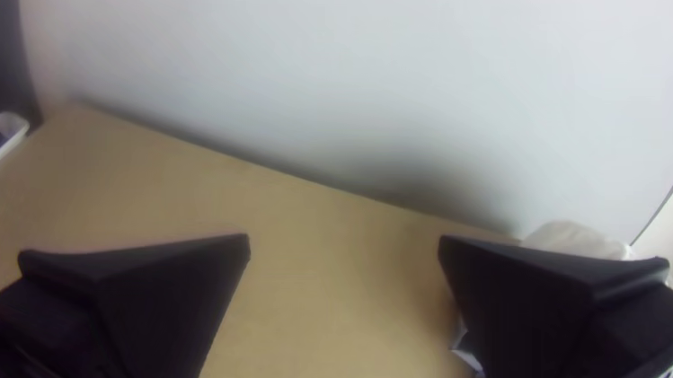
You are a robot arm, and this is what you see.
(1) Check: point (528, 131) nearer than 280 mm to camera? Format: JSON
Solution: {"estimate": false}
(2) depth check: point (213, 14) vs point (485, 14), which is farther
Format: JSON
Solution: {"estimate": "point (213, 14)"}
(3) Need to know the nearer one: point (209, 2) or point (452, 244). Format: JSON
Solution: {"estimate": "point (452, 244)"}
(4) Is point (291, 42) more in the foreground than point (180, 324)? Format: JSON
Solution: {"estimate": false}
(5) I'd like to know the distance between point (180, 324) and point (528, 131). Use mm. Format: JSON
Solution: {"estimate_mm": 552}
